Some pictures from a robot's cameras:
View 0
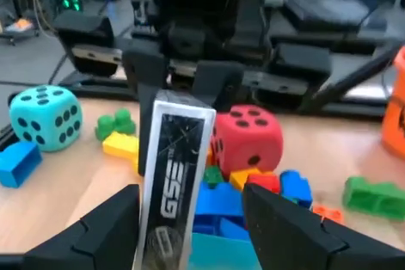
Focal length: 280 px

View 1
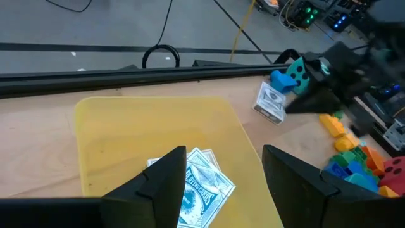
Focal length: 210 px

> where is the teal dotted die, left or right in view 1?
Right
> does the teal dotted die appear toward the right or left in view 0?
Left
